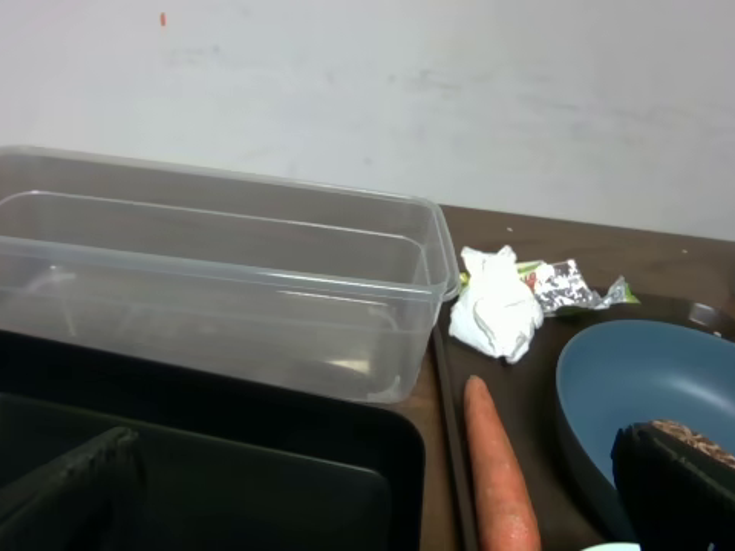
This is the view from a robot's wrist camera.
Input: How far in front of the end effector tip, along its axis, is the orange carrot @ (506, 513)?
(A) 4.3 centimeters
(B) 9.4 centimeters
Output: (B) 9.4 centimeters
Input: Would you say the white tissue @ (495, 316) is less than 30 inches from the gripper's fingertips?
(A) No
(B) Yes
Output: (B) Yes
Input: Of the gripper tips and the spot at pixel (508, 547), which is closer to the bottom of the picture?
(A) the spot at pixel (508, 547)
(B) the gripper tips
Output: (A) the spot at pixel (508, 547)
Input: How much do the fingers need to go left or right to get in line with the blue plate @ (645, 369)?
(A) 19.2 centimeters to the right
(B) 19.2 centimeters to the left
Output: (A) 19.2 centimeters to the right
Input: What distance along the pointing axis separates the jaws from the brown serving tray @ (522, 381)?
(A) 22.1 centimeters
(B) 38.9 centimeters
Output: (A) 22.1 centimeters
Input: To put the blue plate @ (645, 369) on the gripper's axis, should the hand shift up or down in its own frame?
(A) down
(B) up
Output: (A) down
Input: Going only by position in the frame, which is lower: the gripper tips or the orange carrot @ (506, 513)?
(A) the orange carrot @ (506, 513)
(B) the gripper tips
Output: (A) the orange carrot @ (506, 513)
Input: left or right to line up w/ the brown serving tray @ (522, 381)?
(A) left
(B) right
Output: (B) right
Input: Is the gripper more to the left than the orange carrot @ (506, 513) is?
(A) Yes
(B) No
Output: (A) Yes
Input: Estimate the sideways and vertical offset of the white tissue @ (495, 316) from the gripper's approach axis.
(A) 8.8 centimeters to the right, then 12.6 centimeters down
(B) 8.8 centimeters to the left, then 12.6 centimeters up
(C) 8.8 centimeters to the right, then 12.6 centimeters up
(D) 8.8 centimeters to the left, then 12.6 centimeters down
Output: (A) 8.8 centimeters to the right, then 12.6 centimeters down
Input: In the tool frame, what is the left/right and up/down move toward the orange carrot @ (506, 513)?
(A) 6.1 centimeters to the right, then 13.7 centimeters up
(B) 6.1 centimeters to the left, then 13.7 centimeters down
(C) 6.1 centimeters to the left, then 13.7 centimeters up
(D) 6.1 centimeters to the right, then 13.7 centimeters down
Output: (D) 6.1 centimeters to the right, then 13.7 centimeters down
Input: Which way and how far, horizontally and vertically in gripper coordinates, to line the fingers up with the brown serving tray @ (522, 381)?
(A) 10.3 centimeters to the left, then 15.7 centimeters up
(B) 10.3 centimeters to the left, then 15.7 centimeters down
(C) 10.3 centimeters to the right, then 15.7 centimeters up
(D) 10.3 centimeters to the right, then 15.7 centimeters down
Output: (D) 10.3 centimeters to the right, then 15.7 centimeters down
